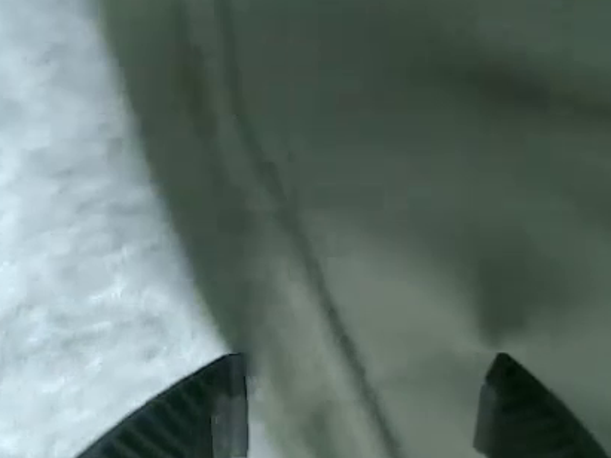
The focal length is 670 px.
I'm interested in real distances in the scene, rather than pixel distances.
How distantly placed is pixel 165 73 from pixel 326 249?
5.0 centimetres

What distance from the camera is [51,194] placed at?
136 mm

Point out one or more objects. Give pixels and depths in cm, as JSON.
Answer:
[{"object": "cloth", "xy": [512, 124], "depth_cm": 13.1}]

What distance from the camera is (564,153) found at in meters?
0.131

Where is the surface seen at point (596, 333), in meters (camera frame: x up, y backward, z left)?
(-0.021, -0.140, -0.059)

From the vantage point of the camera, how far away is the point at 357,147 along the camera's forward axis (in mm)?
138

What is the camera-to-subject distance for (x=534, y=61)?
12.5 centimetres

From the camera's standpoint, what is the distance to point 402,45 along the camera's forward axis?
126 mm

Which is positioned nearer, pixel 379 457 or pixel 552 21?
pixel 552 21

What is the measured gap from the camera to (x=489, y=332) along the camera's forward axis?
5.71 inches

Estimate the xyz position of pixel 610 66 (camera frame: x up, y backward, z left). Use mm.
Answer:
(29, -124, -54)

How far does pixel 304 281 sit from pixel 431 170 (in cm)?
3.6

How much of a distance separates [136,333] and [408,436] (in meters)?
0.068

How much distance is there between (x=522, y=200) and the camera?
136mm

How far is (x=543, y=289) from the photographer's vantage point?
14.0 cm
